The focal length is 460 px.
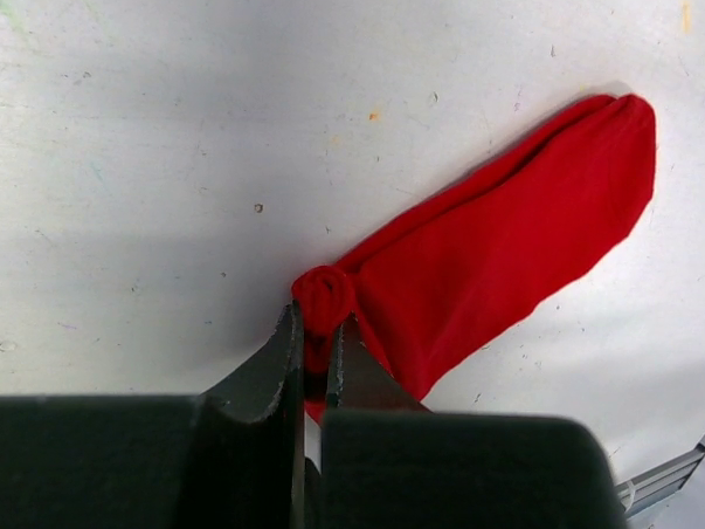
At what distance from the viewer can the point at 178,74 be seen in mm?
106

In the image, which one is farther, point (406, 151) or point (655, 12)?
point (655, 12)

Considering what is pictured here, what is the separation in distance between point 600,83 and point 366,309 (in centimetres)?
12.5

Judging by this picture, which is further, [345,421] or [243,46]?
[243,46]

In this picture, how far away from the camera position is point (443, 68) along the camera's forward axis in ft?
0.458

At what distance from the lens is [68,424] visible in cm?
3.3

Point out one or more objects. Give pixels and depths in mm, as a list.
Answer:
- sock (510, 249): 186 mm

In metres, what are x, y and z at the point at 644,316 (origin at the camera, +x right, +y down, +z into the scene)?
(0.191, 0.034, 0.299)

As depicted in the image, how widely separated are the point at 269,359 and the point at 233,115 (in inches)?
2.48

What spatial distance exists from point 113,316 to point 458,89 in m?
0.125

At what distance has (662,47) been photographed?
0.598 feet

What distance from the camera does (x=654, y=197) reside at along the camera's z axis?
0.766 feet

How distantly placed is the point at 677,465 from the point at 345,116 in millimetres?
635

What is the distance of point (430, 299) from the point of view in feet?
0.570

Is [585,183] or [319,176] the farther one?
[585,183]

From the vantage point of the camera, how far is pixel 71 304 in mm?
120

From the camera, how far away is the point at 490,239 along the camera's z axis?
17.6 centimetres

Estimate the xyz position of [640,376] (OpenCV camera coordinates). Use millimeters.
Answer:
(219, 85, 348)
